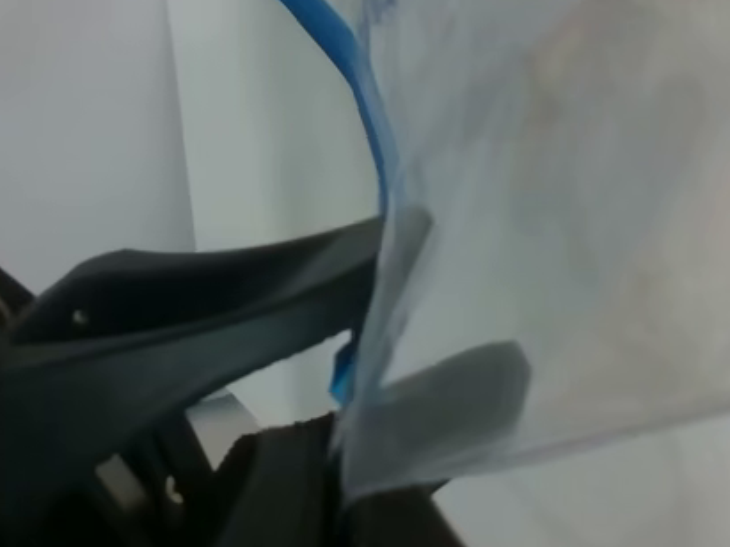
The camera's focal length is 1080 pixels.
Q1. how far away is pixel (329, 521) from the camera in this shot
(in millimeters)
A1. 100 millimeters

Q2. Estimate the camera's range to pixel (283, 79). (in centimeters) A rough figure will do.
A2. 59 centimeters

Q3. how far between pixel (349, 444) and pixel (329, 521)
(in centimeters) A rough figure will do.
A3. 1 centimeter

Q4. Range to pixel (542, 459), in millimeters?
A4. 420 millimeters

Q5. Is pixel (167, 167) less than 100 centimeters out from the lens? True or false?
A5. true

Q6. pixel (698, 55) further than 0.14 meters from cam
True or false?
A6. true

